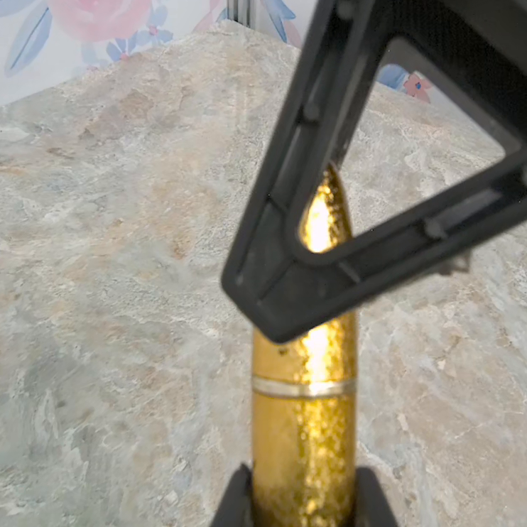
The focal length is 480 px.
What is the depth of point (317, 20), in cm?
7.6
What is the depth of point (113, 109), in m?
0.529
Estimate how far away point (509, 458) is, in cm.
29.8
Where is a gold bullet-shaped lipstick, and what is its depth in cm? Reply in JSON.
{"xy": [307, 370], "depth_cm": 8.2}
